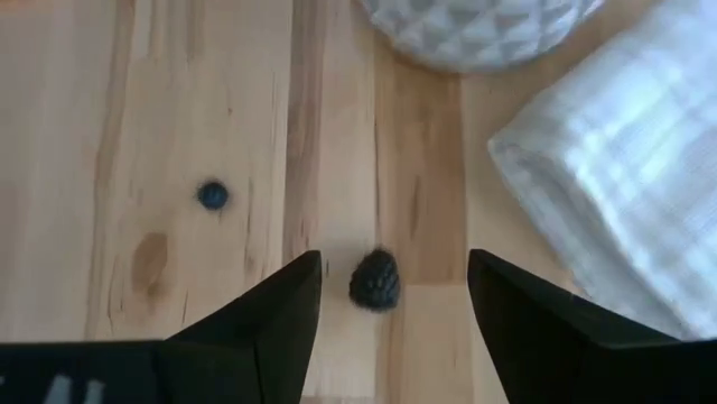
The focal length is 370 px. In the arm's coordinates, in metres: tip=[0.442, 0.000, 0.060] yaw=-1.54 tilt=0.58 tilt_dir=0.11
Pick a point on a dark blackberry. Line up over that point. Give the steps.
Dark blackberry: at (375, 279)
Going straight down, the gripper lands at: (396, 270)
Error right in the picture: about -0.008 m
Error up in the picture: about -0.005 m
Picture right, in the arm's axes = (cos(yaw), sin(yaw)) = (cos(-1.54), sin(-1.54)) = (0.031, -1.000)
Picture up, in the arm's axes = (-sin(yaw), cos(yaw)) = (1.000, 0.031)
Move = error right * picture right + error up * picture up = -0.008 * (0.031, -1.000) + (-0.005) * (1.000, 0.031) = (-0.005, 0.008) m
New position = tip + move = (0.442, 0.000) + (-0.005, 0.008) = (0.437, 0.008) m
Distance to move = sqrt((-0.005)^2 + 0.008^2) = 0.009 m
Lined up before moving (within 0.02 m)? 0.009 < 0.02, so yes
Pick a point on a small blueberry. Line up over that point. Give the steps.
Small blueberry: at (211, 195)
Going straight down, the gripper lands at: (396, 270)
Error right in the picture: about -0.086 m
Error up in the picture: about 0.034 m
Picture right, in the arm's axes = (cos(yaw), sin(yaw)) = (cos(-1.54), sin(-1.54)) = (0.031, -1.000)
Picture up, in the arm's axes = (-sin(yaw), cos(yaw)) = (1.000, 0.031)
Move = error right * picture right + error up * picture up = -0.086 * (0.031, -1.000) + 0.034 * (1.000, 0.031) = (0.031, 0.087) m
New position = tip + move = (0.442, 0.000) + (0.031, 0.087) = (0.473, 0.087) m
Distance to move = sqrt(0.031^2 + 0.087^2) = 0.092 m
Lined up before moving (within 0.02 m)? 0.092 >= 0.02, so no
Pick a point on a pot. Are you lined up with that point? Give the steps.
Pot: at (476, 27)
Going straight down, the gripper lands at: (396, 270)
Error right in the picture: about 0.033 m
Error up in the picture: about 0.092 m
Picture right, in the arm's axes = (cos(yaw), sin(yaw)) = (cos(-1.54), sin(-1.54)) = (0.031, -1.000)
Picture up, in the arm's axes = (-sin(yaw), cos(yaw)) = (1.000, 0.031)
Move = error right * picture right + error up * picture up = 0.033 * (0.031, -1.000) + 0.092 * (1.000, 0.031) = (0.093, -0.030) m
New position = tip + move = (0.442, 0.000) + (0.093, -0.030) = (0.535, -0.030) m
Distance to move = sqrt(0.093^2 + (-0.030)^2) = 0.098 m
Lined up (within 0.02 m)? 0.098 >= 0.02, so no
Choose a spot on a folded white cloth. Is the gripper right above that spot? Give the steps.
Folded white cloth: at (627, 178)
Going straight down, the gripper lands at: (396, 270)
Error right in the picture: about 0.096 m
Error up in the picture: about 0.036 m
Picture right, in the arm's axes = (cos(yaw), sin(yaw)) = (cos(-1.54), sin(-1.54)) = (0.031, -1.000)
Picture up, in the arm's axes = (-sin(yaw), cos(yaw)) = (1.000, 0.031)
Move = error right * picture right + error up * picture up = 0.096 * (0.031, -1.000) + 0.036 * (1.000, 0.031) = (0.039, -0.095) m
New position = tip + move = (0.442, 0.000) + (0.039, -0.095) = (0.481, -0.095) m
Distance to move = sqrt(0.039^2 + (-0.095)^2) = 0.103 m
Lined up (within 0.02 m)? 0.103 >= 0.02, so no
